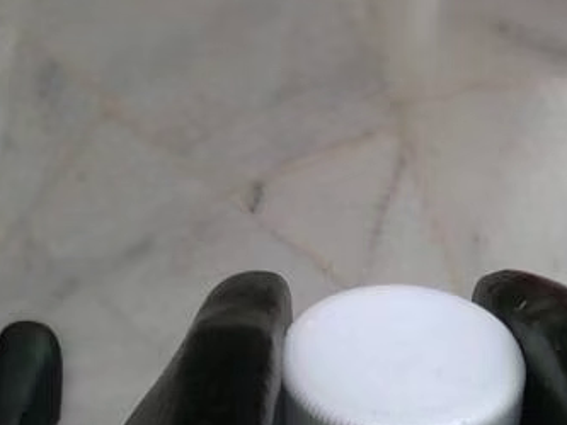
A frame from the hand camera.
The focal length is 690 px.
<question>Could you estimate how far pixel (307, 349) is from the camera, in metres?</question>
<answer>about 0.078 metres</answer>
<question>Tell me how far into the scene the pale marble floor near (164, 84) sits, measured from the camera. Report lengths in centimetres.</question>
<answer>about 75.7 centimetres</answer>
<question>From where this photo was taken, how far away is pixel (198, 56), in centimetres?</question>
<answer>about 76.4 centimetres</answer>
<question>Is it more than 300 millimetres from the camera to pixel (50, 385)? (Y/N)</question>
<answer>Y</answer>
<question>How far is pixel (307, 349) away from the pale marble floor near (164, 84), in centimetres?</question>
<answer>about 70.9 centimetres</answer>
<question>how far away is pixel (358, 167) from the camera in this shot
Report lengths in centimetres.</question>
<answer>about 71.8 centimetres</answer>
